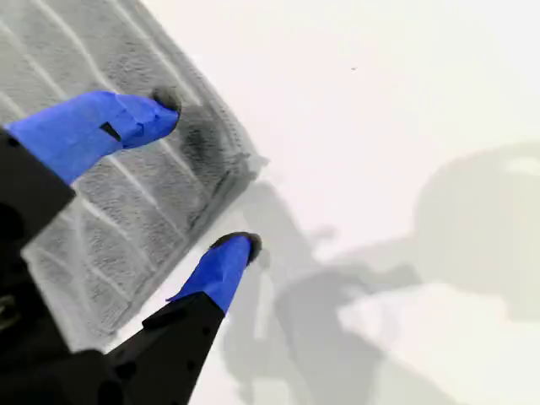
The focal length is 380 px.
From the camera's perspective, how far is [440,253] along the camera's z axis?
134 millimetres

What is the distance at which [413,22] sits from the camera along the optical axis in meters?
0.125

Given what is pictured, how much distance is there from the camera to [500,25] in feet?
0.374

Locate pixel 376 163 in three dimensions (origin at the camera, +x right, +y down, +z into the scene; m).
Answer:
(0.037, -0.014, 0.138)

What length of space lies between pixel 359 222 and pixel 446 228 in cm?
3.0

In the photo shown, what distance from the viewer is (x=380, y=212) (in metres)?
0.140

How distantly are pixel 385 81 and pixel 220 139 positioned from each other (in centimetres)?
6.7

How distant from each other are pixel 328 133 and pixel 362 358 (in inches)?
3.49

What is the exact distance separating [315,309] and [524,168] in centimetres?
8.9

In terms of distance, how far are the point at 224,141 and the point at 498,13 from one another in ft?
0.333

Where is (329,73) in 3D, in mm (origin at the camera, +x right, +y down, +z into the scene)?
(21, -47, 140)

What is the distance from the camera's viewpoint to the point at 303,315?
156 mm

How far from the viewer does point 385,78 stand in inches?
5.17

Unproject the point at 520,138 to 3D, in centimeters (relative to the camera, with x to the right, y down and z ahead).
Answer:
(7.6, -1.9, 11.7)

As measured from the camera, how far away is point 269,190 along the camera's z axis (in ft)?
0.508

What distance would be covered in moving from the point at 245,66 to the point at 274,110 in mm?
20

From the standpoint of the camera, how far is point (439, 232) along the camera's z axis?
0.436ft

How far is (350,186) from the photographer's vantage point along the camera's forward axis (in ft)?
0.469
